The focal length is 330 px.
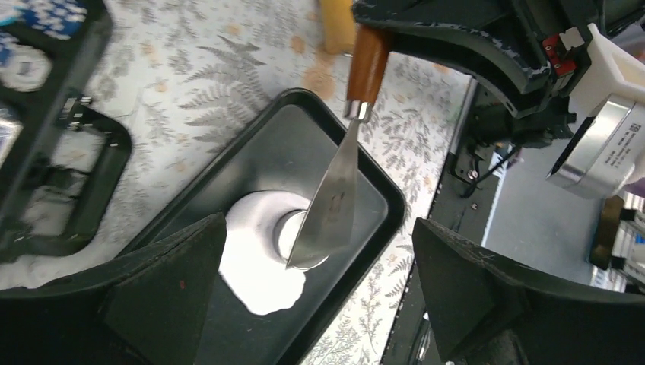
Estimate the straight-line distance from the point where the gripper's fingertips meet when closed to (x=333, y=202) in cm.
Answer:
6.7

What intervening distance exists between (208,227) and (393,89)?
41.0cm

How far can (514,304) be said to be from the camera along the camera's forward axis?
0.229ft

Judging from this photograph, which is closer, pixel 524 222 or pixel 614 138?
pixel 614 138

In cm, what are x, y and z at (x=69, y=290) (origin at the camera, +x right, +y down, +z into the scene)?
(-5.1, 2.1, 6.5)

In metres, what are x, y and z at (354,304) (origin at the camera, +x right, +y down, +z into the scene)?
(0.041, 0.164, 0.451)

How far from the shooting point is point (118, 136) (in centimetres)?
31.8

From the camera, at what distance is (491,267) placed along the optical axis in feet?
0.286

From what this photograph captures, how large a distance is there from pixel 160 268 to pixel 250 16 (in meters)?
0.381

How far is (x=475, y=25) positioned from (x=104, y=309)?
0.189 m

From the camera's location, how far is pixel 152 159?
1.150 ft

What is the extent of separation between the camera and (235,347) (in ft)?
1.266

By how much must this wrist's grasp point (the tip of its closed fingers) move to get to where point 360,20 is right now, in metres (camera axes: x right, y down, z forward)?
(0.025, -0.125, 0.061)

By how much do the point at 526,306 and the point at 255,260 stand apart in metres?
0.350

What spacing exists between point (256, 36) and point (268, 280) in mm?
296

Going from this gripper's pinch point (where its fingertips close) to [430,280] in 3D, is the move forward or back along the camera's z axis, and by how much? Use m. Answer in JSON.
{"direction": "back", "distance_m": 0.025}

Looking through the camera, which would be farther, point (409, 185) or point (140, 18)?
point (409, 185)

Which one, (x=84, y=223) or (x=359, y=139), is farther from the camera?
(x=359, y=139)

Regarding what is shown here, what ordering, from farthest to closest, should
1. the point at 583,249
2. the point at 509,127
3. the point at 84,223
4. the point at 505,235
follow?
the point at 583,249
the point at 505,235
the point at 509,127
the point at 84,223

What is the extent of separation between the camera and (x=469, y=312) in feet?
0.299

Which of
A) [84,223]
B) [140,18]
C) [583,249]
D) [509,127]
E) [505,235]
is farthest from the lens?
[583,249]

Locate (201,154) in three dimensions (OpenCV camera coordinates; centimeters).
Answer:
(-13.9, -3.6, 37.1)

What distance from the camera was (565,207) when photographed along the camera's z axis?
641 millimetres

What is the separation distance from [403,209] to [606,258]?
1.810ft

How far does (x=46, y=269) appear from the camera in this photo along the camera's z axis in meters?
0.313

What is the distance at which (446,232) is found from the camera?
0.393 ft

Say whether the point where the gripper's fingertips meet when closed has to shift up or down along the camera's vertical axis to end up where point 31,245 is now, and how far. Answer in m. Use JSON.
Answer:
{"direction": "down", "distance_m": 0.032}
